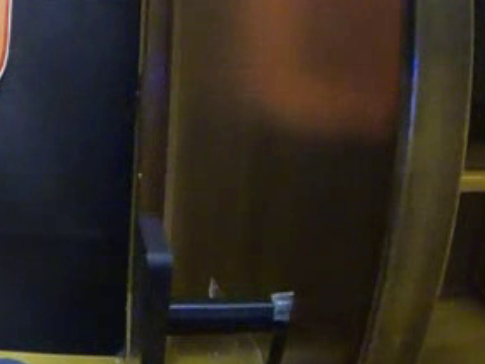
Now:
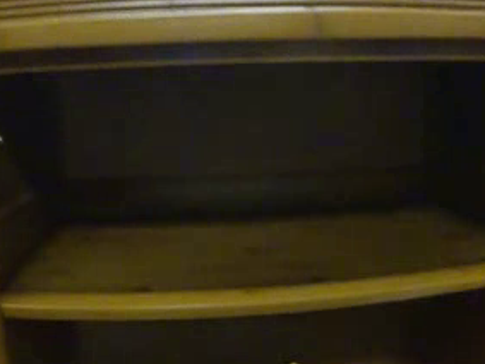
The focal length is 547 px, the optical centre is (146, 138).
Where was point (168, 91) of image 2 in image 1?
hidden
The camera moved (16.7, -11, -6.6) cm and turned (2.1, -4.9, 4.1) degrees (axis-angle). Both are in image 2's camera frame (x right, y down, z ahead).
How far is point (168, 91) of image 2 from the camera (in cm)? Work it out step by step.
In image 1: hidden, so can't triangulate
Depth by eye ≈ 71.6 cm
